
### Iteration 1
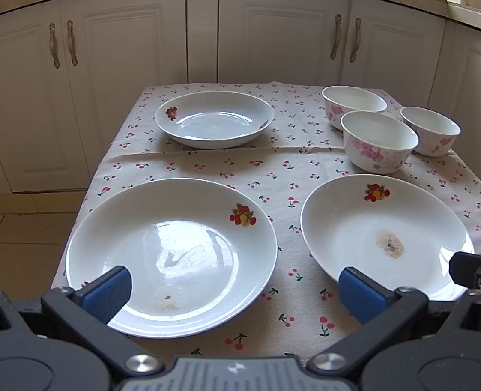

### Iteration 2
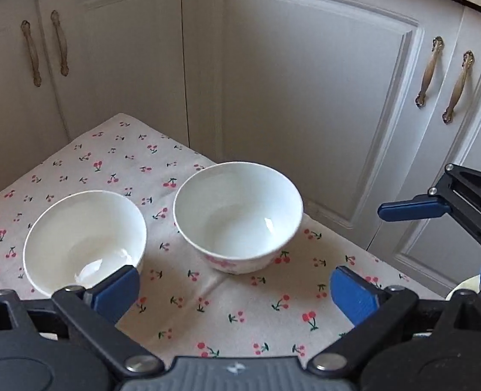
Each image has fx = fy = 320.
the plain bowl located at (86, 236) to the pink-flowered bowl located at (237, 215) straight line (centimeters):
15
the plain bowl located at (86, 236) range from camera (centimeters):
28
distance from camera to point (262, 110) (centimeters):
77
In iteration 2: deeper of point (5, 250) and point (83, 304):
point (5, 250)
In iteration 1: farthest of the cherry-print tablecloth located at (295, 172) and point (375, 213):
cherry-print tablecloth located at (295, 172)
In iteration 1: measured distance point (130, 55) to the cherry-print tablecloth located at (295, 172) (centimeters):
67
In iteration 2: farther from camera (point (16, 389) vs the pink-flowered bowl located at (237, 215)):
pink-flowered bowl located at (237, 215)
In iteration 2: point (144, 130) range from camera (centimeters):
43
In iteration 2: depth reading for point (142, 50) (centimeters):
69
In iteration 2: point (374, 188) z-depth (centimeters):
69
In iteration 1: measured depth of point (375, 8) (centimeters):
77
